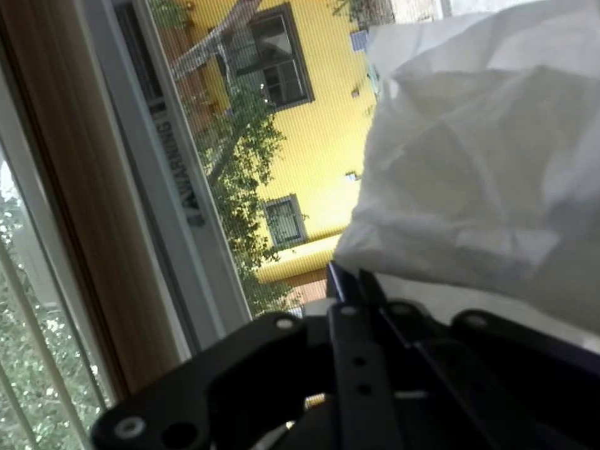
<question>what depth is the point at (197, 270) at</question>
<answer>21.5 cm</answer>
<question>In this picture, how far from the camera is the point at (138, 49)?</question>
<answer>20.1 cm</answer>
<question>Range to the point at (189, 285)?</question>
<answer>21.2 cm</answer>
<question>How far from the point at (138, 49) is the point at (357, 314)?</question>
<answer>15.6 cm</answer>
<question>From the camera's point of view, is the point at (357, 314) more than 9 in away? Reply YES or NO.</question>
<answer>NO</answer>
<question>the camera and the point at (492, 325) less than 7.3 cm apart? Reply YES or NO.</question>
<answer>NO</answer>
